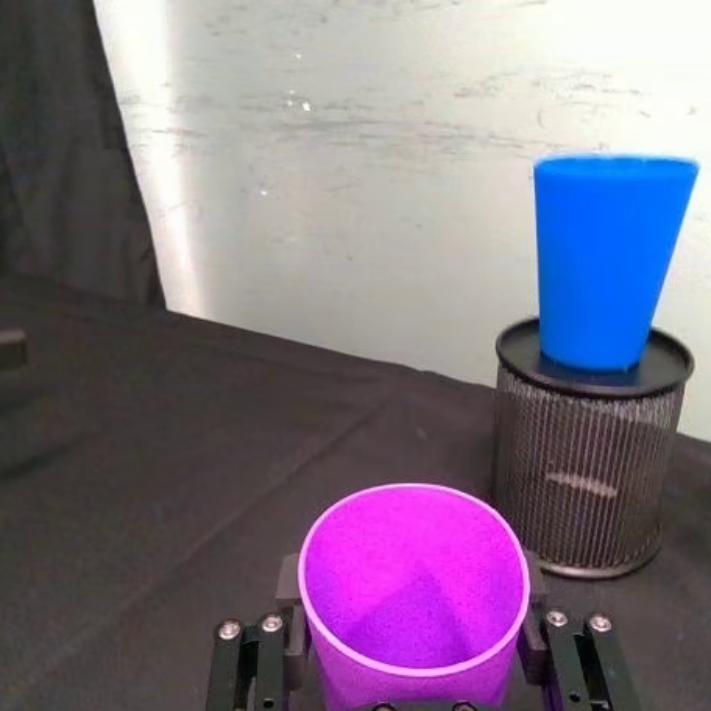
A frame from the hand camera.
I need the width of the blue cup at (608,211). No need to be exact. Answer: About 5 cm.
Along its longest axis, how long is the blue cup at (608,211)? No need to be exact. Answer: That's around 9 cm.
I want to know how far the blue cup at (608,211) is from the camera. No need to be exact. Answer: That's 23 cm.
